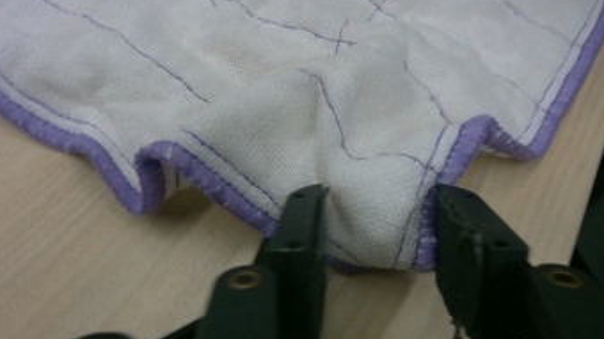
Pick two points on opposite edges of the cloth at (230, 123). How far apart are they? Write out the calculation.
Real size ≈ 19.4 cm
Endpoints: (15, 123), (558, 123)
Size in pixels = 558 - 15 = 543 px
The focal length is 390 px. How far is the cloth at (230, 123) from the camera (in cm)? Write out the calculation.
Depth = focal length · real size / size in pixels = 390 · 19.4 / 543 = 13.9 cm
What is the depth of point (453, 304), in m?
0.081
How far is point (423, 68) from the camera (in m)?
0.144
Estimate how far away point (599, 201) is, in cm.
21.6
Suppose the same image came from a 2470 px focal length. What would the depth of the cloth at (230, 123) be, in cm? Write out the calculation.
Depth = focal length · real size / size in pixels = 2470 · 19.4 / 543 = 88.2 cm
